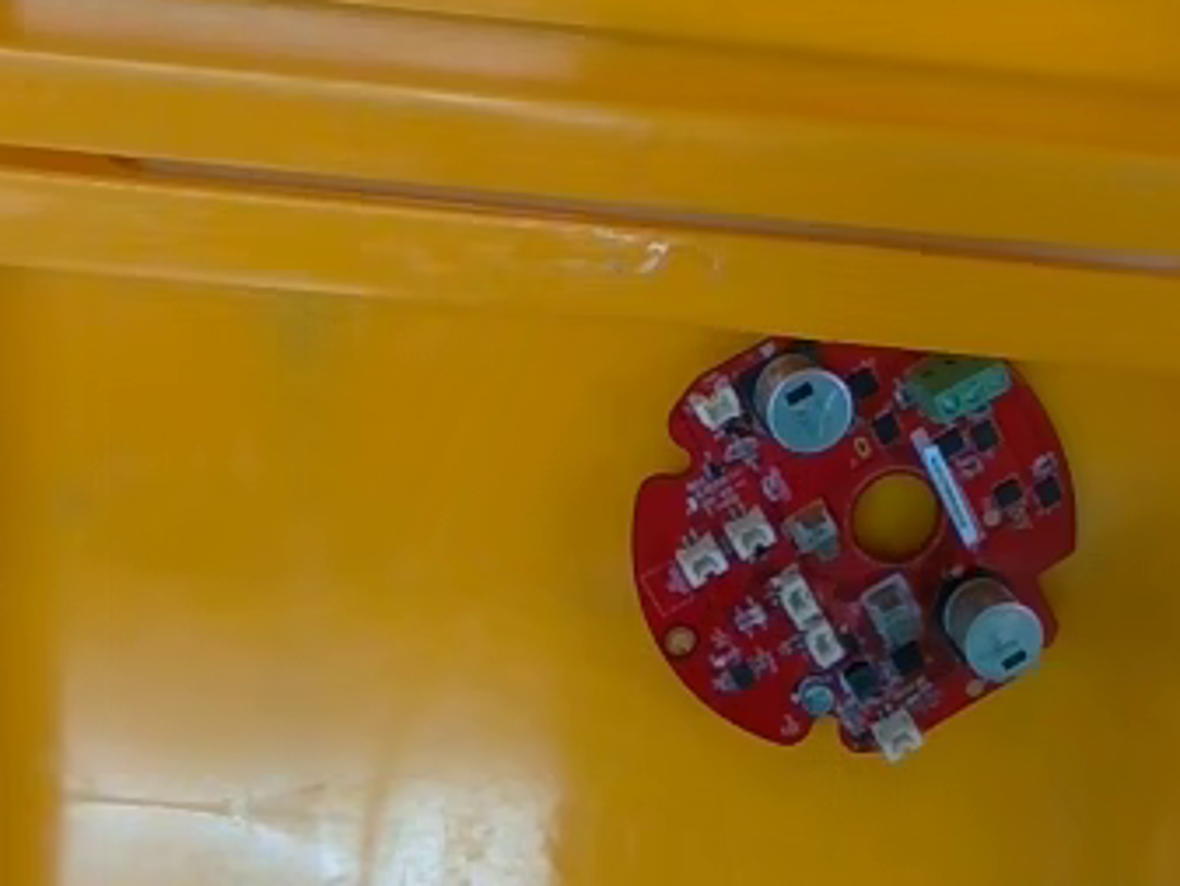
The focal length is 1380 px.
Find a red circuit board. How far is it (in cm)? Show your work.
Pixel: (1013, 485)
Endpoints: (637, 522), (1044, 569)
Apparent size = sqrt((1044 - 637)^2 + (569 - 522)^2) = 410 px
Actual size ≈ 8.6 cm
Depth = focal length * actual size / apparent size = 1380 * 8.6 / 410 = 28.9 cm
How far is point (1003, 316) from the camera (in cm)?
20.9
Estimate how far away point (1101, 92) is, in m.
0.262
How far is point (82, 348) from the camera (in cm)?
27.3
